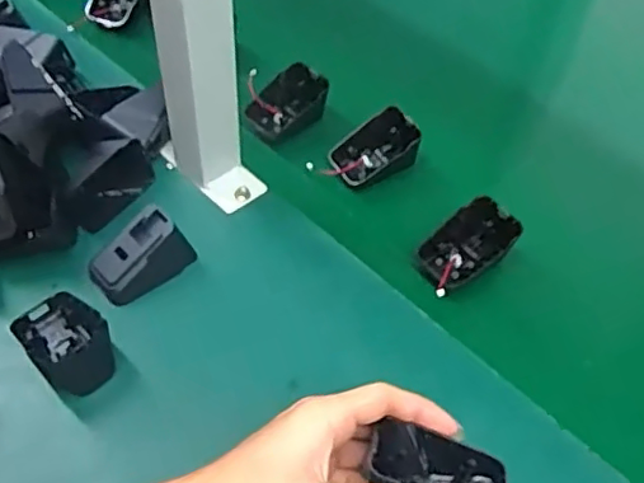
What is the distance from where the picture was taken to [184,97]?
19.92 inches

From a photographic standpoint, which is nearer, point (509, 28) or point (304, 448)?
point (304, 448)

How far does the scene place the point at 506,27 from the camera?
2.591 feet

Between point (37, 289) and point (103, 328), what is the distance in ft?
0.28

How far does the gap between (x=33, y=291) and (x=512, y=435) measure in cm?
33.3

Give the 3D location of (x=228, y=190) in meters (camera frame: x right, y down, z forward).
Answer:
(-0.073, -0.040, 0.552)

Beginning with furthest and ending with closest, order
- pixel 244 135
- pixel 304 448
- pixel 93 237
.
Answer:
pixel 244 135
pixel 93 237
pixel 304 448

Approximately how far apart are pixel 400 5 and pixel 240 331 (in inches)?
18.34

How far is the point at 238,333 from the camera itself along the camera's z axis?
48.9cm

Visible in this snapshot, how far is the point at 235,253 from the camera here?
52.4cm

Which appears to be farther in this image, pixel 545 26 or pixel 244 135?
pixel 545 26

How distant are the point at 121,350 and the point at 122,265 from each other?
0.06 m

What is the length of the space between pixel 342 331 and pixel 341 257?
59 mm

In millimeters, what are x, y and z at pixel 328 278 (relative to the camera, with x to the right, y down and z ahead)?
(5, 27, 514)

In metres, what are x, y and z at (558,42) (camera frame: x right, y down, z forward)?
(0.261, -0.220, 0.787)

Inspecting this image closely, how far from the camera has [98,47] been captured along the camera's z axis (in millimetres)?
677

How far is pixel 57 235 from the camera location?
50.3 centimetres

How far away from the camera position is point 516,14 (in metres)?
0.79

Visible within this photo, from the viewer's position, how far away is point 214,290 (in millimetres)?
506

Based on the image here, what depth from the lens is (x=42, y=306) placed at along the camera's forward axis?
47.1 cm

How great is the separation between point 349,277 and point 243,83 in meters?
0.21

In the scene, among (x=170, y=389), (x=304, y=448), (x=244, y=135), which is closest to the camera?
(x=304, y=448)

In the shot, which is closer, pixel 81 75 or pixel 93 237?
pixel 93 237
